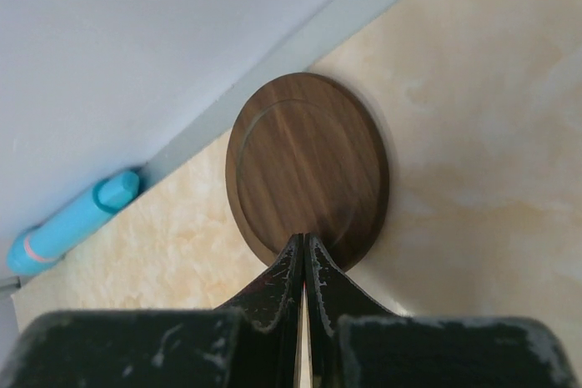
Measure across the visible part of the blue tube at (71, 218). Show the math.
Physical size ≈ 3.3 cm
Edges: (64, 207), (85, 238)
Size in pixels = √((85 - 64)² + (238 - 207)²) = 37 px
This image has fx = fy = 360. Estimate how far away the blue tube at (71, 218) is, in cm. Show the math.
Distance = focal length × physical size / size in pixels = 360 × 3.3 / 37 = 32.1 cm
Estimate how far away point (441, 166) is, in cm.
12.1
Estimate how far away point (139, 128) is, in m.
0.233
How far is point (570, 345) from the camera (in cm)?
10.2
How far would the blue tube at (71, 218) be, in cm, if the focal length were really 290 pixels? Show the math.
Distance = focal length × physical size / size in pixels = 290 × 3.3 / 37 = 25.9 cm
